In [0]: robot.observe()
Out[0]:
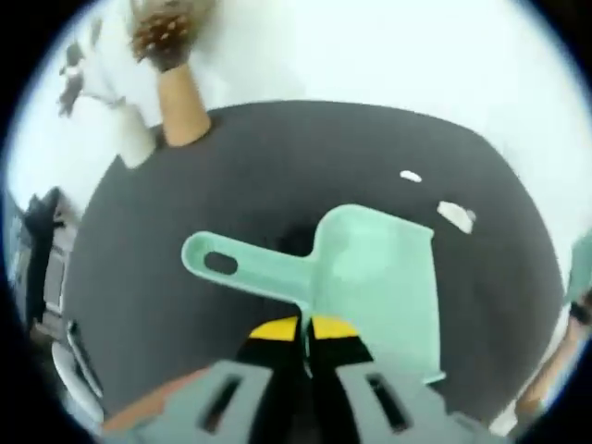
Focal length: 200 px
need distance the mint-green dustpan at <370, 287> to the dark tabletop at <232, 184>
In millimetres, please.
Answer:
189
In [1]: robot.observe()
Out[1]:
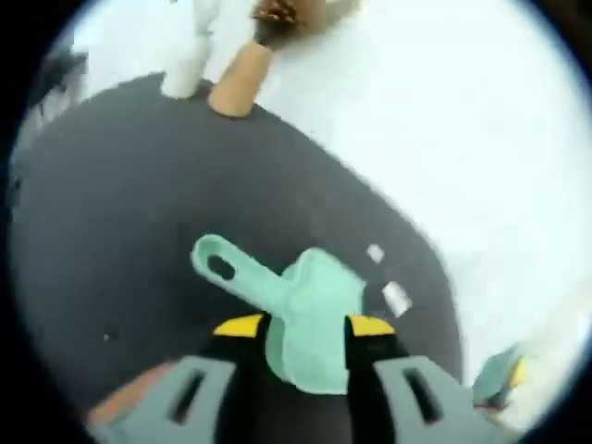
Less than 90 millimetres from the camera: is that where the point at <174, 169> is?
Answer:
No
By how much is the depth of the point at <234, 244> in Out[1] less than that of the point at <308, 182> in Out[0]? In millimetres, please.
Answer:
53
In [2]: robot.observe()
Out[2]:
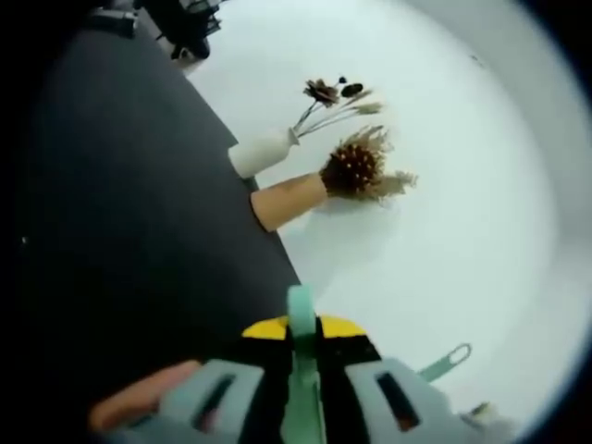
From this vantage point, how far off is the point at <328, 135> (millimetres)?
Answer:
514
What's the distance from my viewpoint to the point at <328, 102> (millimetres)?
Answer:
296
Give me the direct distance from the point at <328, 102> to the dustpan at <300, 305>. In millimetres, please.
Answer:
331
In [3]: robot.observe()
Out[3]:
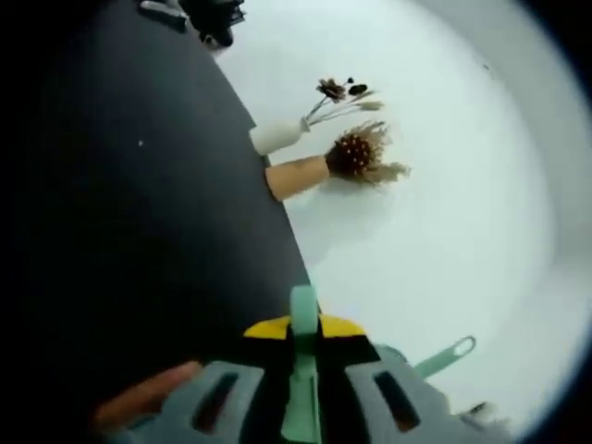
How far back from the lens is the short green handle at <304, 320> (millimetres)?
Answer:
93
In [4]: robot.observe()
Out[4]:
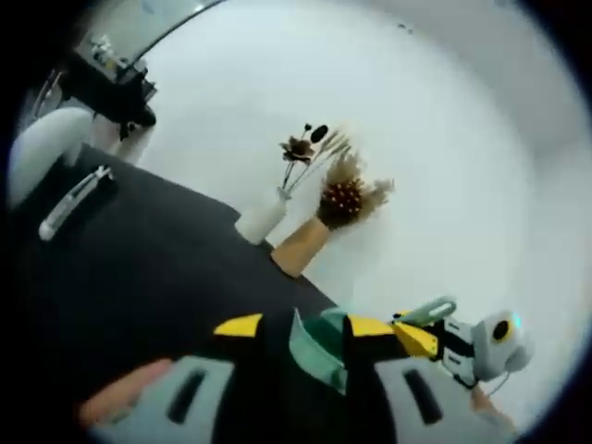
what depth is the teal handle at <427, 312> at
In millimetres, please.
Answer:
145
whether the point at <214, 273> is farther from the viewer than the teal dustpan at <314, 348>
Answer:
Yes
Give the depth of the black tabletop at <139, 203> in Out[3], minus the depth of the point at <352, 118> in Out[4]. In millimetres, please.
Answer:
-527
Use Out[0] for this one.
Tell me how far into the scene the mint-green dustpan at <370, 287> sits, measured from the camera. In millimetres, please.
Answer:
129
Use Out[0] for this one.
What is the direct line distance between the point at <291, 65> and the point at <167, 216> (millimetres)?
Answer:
369
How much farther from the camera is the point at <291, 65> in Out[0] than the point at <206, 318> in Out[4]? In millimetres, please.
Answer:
181
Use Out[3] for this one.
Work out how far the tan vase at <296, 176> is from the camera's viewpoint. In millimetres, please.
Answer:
425
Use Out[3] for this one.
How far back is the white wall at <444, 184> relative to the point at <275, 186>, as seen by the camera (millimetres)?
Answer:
105
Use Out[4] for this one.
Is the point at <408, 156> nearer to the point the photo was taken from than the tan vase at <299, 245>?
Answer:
No
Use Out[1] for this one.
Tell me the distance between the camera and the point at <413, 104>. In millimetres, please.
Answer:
354
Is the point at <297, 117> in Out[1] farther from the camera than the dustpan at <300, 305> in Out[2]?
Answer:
Yes
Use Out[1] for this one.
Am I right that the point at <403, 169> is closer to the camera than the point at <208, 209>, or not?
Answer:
No
